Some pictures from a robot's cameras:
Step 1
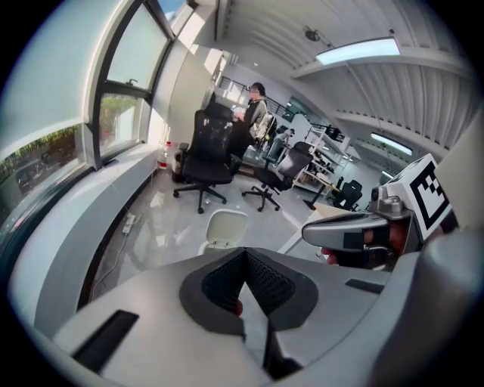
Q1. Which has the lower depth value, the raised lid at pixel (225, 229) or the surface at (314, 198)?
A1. The raised lid at pixel (225, 229), by the look of it.

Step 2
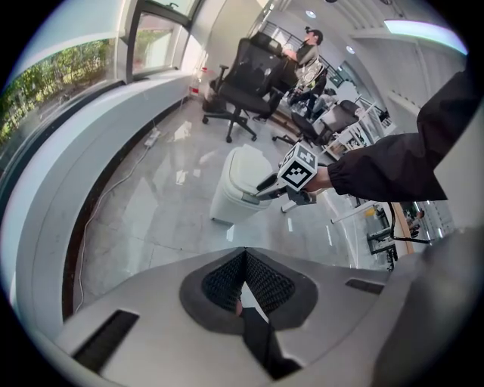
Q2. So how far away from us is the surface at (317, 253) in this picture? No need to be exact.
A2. Depth: 3 feet.

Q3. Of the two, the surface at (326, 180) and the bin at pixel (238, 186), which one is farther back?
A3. The bin at pixel (238, 186), by depth.

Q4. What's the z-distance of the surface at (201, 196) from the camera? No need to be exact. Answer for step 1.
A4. 4 feet or so.

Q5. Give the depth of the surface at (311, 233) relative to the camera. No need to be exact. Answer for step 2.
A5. Looks like 3 feet.

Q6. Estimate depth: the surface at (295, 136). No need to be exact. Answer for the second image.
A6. Around 7 feet.

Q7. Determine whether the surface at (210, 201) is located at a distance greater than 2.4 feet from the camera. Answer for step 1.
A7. Yes.

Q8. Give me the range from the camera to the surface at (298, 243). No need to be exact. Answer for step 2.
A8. I'd say 3 feet.

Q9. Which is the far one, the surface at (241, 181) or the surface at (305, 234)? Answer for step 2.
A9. That would be the surface at (305, 234).

